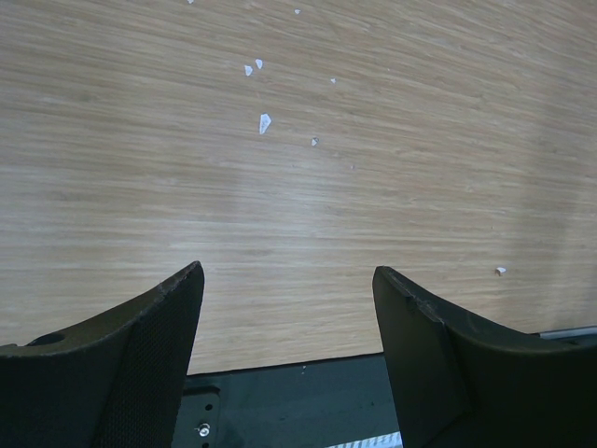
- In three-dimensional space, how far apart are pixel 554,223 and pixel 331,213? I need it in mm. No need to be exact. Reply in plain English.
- roughly 329 mm
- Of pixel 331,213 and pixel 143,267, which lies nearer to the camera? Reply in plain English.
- Pixel 143,267 is the nearer one.
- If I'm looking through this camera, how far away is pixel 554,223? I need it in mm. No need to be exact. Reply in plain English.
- 470 mm.
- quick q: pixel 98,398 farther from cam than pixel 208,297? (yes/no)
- No.
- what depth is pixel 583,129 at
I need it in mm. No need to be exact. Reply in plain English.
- Around 450 mm.
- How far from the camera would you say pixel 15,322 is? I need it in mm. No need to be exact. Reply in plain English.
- Its depth is about 259 mm.
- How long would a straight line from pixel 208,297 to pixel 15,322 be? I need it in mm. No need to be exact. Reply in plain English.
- I'd say 137 mm.
